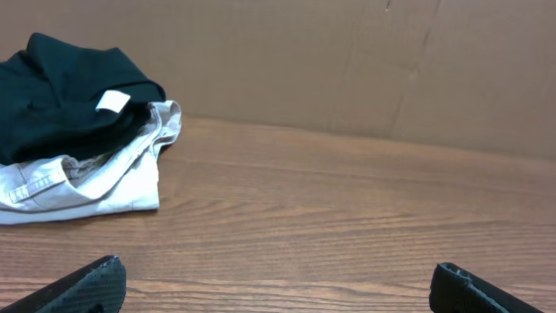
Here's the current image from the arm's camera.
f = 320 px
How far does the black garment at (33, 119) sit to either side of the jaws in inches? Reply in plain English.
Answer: 8.8 inches left, approximately.
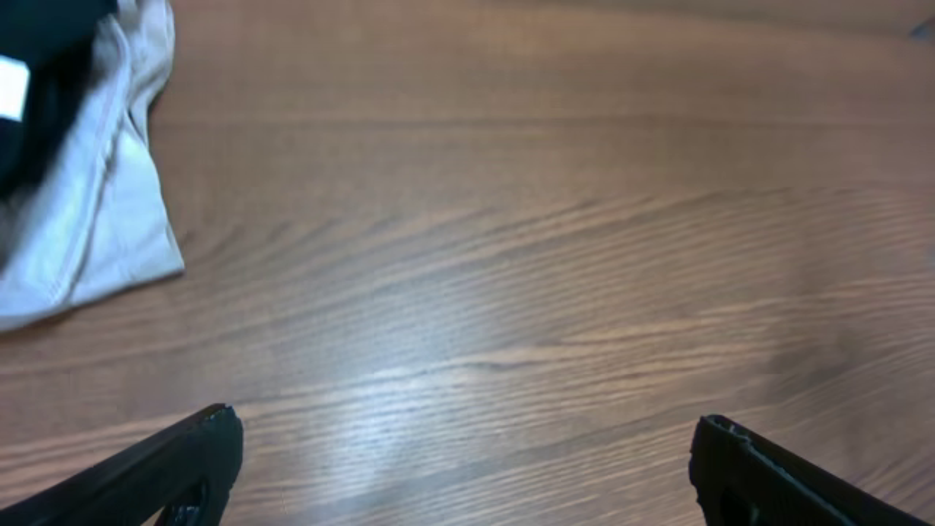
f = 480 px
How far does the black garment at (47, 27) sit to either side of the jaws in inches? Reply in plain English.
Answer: 8.9 inches left, approximately.
